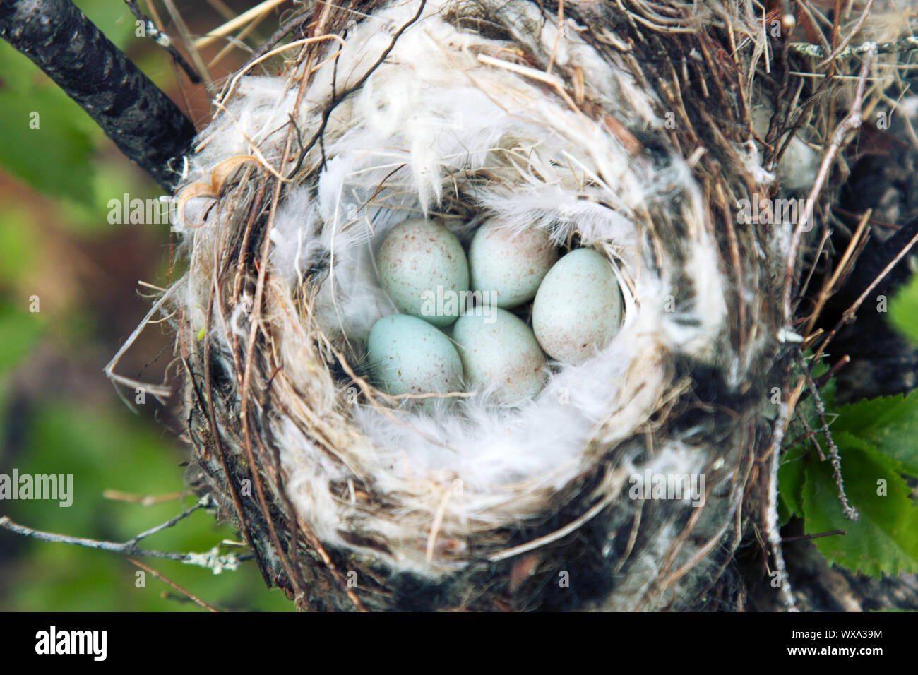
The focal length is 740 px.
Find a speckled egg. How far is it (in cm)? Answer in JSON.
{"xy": [577, 307], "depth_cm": 10.9}
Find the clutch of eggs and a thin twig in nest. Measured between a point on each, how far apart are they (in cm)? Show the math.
Clutch of eggs: pixel (483, 309), depth ≈ 11.9 cm
Thin twig in nest: pixel (820, 182), depth ≈ 9.2 cm
Gap in the image plane ≈ 4.3 cm
Depth gap = 11.9 − 9.2 = 2.7 cm
Total distance = √(gap in the image plane² + depth gap²) = √(4.3² + 2.7²) = 5.1 cm
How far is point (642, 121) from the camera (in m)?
0.096
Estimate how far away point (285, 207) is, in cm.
10.4
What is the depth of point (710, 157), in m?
0.095
